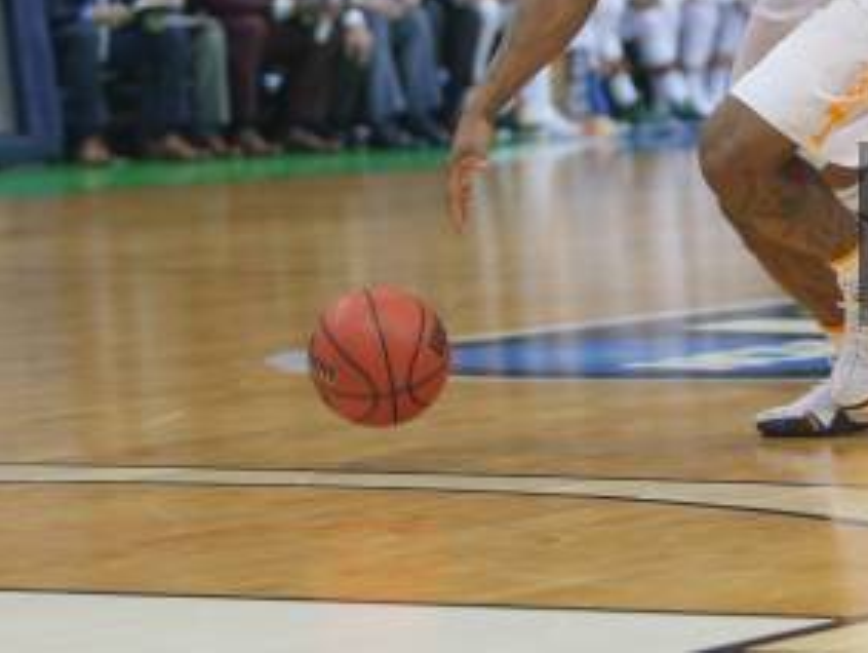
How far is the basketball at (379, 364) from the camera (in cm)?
745.7
